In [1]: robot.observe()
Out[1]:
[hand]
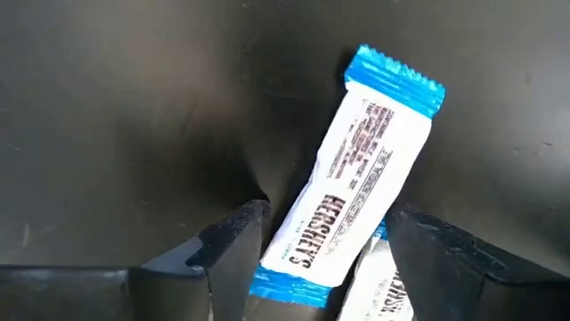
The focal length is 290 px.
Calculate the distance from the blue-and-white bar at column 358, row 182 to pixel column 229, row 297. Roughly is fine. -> 5 cm
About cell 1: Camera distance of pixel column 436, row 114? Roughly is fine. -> 10 cm
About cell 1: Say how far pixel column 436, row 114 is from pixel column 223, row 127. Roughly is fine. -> 7 cm
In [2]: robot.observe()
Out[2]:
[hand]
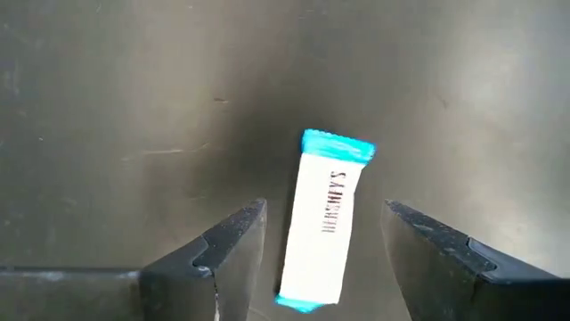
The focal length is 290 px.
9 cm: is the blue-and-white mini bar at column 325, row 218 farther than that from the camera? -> Yep
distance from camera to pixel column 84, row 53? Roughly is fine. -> 12 cm
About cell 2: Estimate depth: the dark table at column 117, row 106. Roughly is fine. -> 13 cm
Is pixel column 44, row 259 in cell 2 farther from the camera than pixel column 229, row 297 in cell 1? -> Yep
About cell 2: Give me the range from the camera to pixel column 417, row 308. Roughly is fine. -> 8 cm
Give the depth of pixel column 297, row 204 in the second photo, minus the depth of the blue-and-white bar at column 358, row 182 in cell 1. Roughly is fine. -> 5 cm
